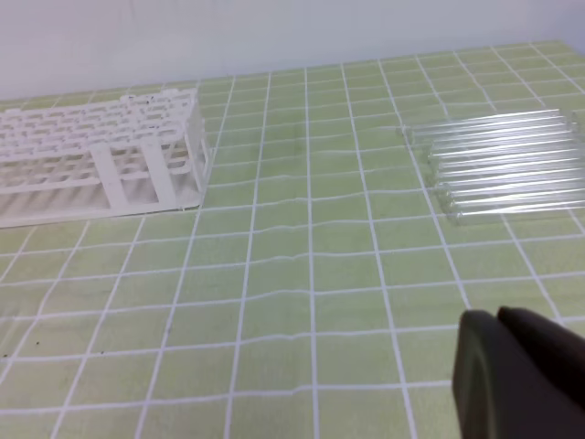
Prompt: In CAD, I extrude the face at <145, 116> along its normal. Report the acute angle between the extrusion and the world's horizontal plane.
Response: 90 degrees

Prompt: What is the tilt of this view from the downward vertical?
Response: 57 degrees

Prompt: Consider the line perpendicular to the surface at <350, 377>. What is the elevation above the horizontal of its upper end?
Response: 90 degrees

